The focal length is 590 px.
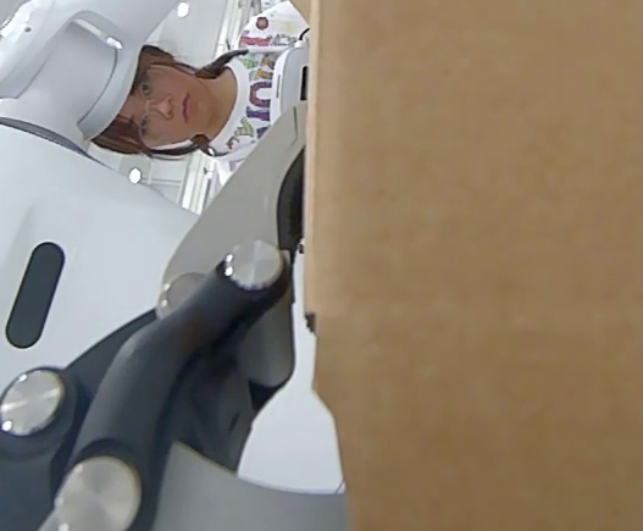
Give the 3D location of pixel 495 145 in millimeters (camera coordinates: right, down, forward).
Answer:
(20, -13, 66)

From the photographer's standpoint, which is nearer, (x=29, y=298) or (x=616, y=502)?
(x=616, y=502)

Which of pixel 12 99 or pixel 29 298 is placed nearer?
pixel 29 298

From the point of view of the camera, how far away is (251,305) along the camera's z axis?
0.278 ft

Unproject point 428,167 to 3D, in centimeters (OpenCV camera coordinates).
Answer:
(1.2, -1.1, 6.6)

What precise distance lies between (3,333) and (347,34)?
391mm

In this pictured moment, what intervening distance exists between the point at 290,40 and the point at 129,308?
2.050 ft

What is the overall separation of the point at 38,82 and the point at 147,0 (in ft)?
0.410

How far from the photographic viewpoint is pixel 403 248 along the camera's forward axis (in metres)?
0.064

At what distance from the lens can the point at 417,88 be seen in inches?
2.66

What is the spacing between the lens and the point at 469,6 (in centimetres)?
7.0

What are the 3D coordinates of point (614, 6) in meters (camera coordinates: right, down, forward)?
(0.038, -0.033, 0.068)

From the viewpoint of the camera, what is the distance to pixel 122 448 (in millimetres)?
68

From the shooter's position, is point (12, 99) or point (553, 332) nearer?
point (553, 332)

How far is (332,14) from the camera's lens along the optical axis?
0.070m

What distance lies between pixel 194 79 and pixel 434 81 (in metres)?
0.909

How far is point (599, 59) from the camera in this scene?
0.220 ft

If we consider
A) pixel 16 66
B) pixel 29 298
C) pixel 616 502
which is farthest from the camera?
pixel 16 66

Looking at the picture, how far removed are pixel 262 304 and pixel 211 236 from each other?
0.058ft

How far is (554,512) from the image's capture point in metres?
0.059

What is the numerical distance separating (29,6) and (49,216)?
0.238 meters

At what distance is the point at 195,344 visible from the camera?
80mm

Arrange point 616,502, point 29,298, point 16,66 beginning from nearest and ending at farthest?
point 616,502 → point 29,298 → point 16,66
